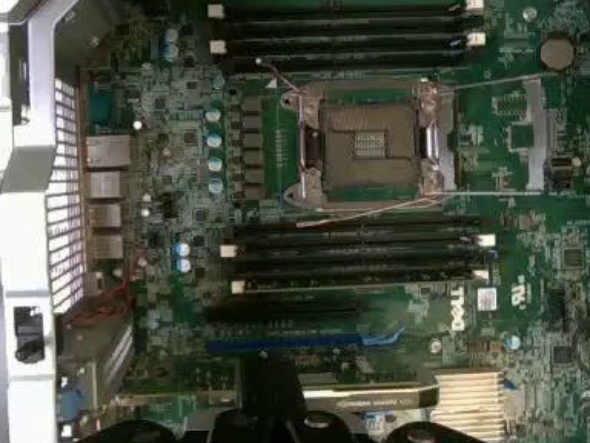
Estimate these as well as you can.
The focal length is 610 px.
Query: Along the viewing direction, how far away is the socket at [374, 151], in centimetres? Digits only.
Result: 36.3
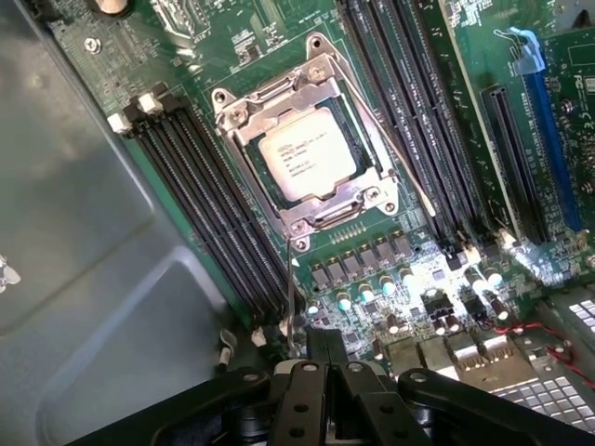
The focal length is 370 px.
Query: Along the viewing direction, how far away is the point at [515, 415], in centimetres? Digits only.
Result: 7.9
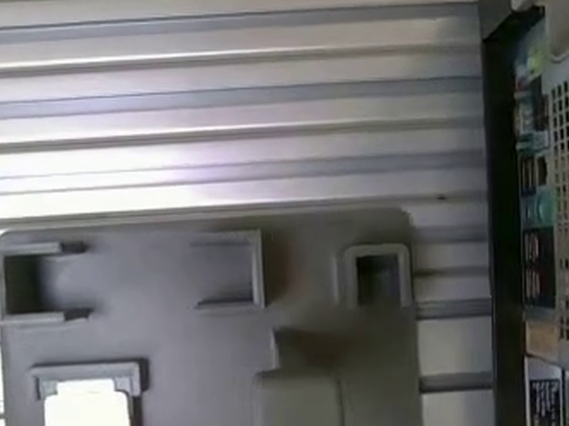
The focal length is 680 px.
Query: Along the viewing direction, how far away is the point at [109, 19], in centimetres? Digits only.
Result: 36.3
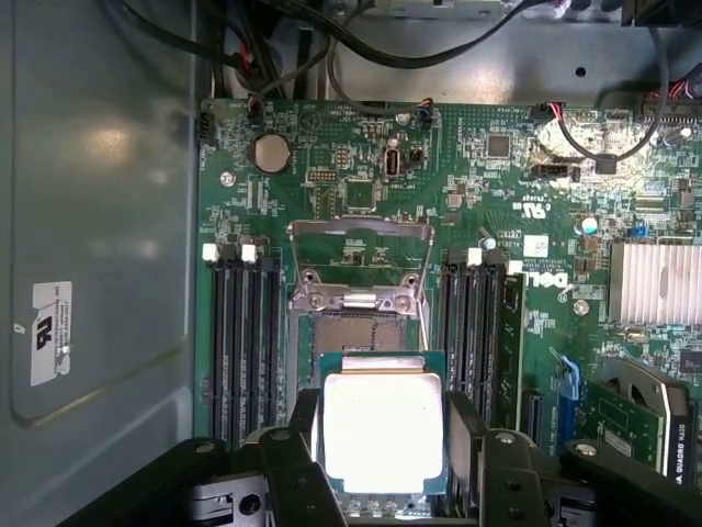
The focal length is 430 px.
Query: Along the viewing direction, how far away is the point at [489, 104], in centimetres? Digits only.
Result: 23.2
